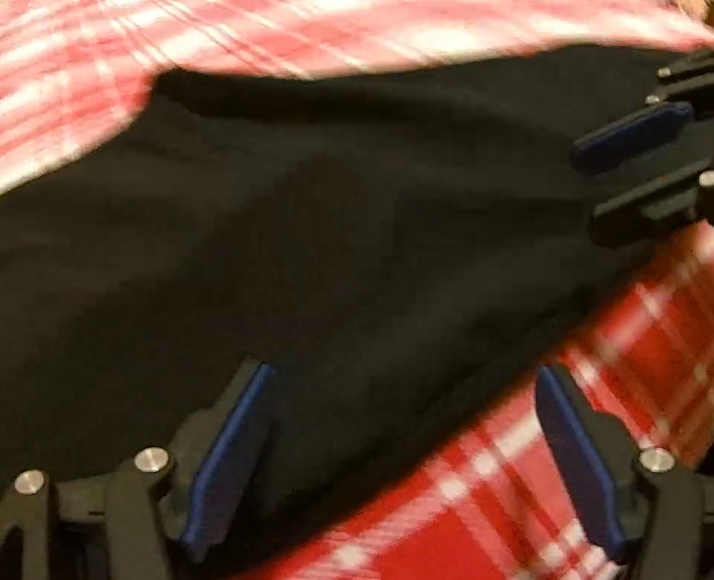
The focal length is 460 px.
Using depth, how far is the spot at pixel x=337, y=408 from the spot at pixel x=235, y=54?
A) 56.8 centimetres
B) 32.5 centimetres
B
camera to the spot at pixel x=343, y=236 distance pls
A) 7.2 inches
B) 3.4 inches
A
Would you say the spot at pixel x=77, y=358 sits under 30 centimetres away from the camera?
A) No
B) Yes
B
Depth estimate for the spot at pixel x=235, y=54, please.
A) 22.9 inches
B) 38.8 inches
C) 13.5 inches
C
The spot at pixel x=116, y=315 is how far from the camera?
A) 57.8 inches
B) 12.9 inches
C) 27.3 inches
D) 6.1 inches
D
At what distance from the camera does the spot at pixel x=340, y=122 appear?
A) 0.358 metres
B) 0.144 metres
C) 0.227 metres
C
